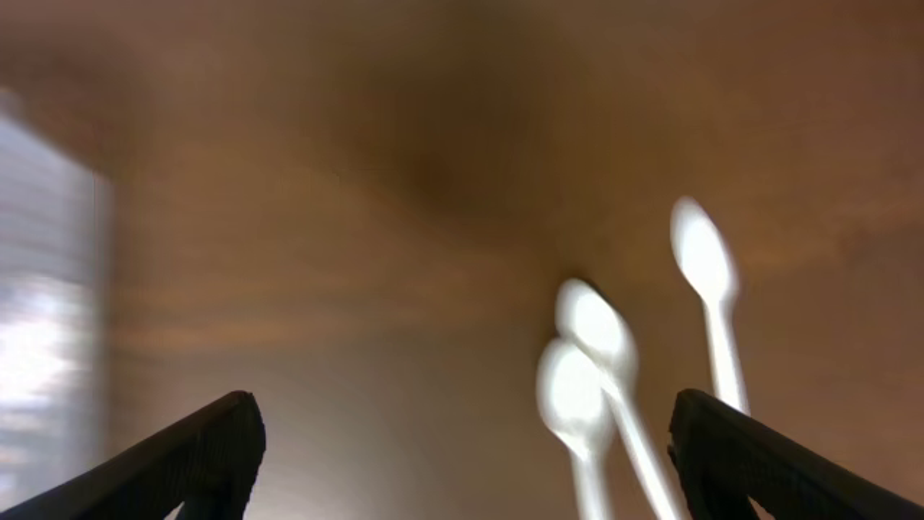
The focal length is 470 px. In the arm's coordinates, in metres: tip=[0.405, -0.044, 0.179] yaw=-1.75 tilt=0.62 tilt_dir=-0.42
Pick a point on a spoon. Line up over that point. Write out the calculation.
Spoon: pixel (700, 252)
Going straight down, the gripper lands at: (405, 370)
Offset right in the image ≈ 0.197 m
Offset up in the image ≈ 0.077 m
Image right, in the arm's axes = (cos(yaw), sin(yaw)) = (cos(-1.75), sin(-1.75)) = (-0.178, -0.984)
Image up, in the arm's axes = (-sin(yaw), cos(yaw)) = (0.984, -0.178)
Move = offset right × image right + offset up × image up = 0.197 × (-0.178, -0.984) + 0.077 × (0.984, -0.178) = (0.041, -0.208) m
Target = tip + move = (0.405, -0.044) + (0.041, -0.208) = (0.446, -0.252) m
Length of the move = √(0.041² + (-0.208)²) = 0.212 m
Already lined up (within 0.02 m)? 0.212 ≥ 0.02, so no
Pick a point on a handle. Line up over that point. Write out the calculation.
Handle: pixel (724, 351)
Going straight down, the gripper lands at: (405, 370)
Offset right in the image ≈ 0.211 m
Offset up in the image ≈ 0.011 m
Image right, in the arm's axes = (cos(yaw), sin(yaw)) = (cos(-1.75), sin(-1.75)) = (-0.178, -0.984)
Image up, in the arm's axes = (-sin(yaw), cos(yaw)) = (0.984, -0.178)
Move = offset right × image right + offset up × image up = 0.211 × (-0.178, -0.984) + 0.011 × (0.984, -0.178) = (-0.027, -0.210) m
Target = tip + move = (0.405, -0.044) + (-0.027, -0.210) = (0.378, -0.254) m
Length of the move = √((-0.027)² + (-0.210)²) = 0.212 m
Already lined up (within 0.02 m)? 0.212 ≥ 0.02, so no
